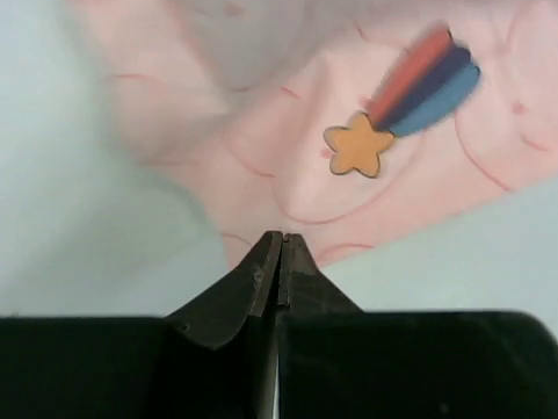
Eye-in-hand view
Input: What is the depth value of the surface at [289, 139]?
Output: 15.9 centimeters
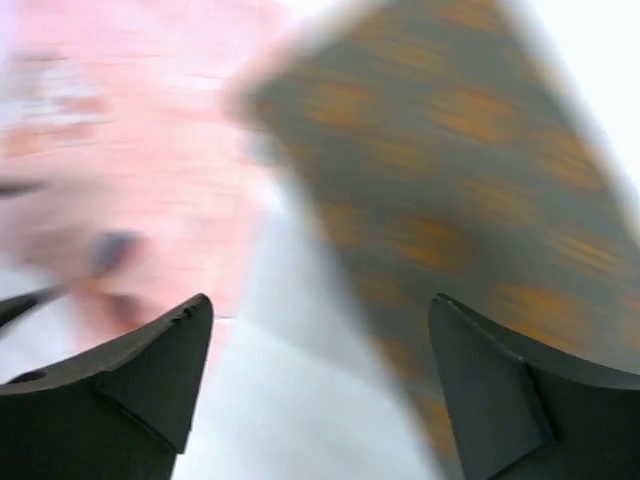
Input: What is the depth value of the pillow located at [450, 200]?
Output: 24.2 centimeters
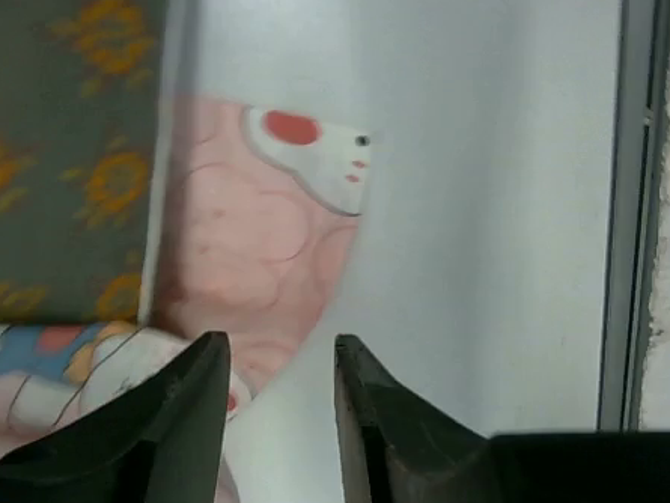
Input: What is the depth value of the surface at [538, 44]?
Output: 23.7 centimeters
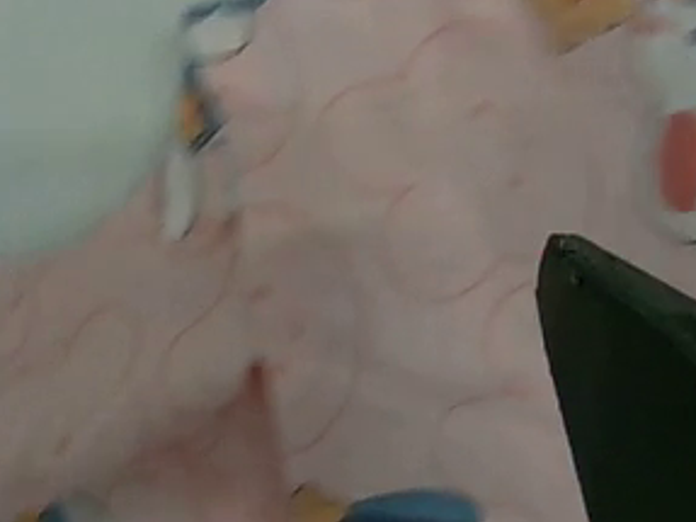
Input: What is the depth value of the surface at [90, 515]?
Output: 30.5 centimeters
